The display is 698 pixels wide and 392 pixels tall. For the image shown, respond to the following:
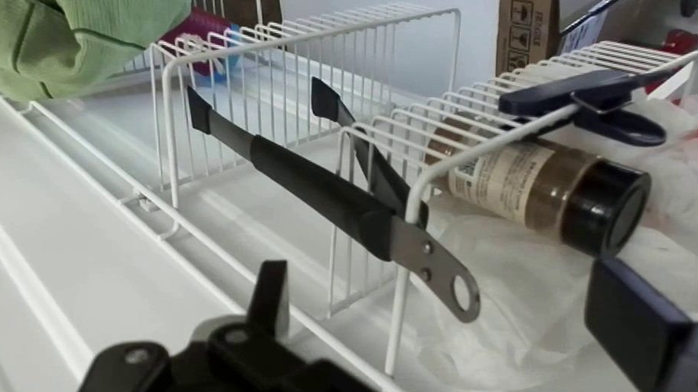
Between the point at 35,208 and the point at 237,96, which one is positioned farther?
the point at 237,96

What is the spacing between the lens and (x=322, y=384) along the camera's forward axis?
91 mm

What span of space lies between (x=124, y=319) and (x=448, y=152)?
0.653 feet

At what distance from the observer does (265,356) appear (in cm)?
10.6

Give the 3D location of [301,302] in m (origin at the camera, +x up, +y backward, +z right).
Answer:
(-0.063, -0.329, -0.028)

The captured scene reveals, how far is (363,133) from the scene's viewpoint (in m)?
0.264

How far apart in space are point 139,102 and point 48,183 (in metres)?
0.197

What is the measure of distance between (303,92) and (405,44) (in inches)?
27.13

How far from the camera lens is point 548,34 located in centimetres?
107.8

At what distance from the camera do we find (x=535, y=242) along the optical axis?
27.6 centimetres

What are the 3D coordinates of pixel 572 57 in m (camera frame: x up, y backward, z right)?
(0.088, -0.362, 0.142)

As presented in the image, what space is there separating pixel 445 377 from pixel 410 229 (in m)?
0.099

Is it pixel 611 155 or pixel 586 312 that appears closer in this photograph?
pixel 586 312

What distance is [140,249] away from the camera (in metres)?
0.362

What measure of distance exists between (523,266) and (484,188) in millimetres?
43

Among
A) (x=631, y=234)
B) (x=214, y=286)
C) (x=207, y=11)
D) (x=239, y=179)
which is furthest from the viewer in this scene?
(x=207, y=11)

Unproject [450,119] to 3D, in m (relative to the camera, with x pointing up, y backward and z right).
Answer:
(0.041, -0.298, 0.054)

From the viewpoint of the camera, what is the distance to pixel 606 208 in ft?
0.806

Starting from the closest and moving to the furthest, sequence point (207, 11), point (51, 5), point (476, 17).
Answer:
1. point (51, 5)
2. point (207, 11)
3. point (476, 17)

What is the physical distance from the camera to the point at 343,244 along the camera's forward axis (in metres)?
0.376

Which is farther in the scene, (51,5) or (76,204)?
(51,5)

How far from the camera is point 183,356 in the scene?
0.377 feet

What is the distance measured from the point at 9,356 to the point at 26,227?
0.128 meters
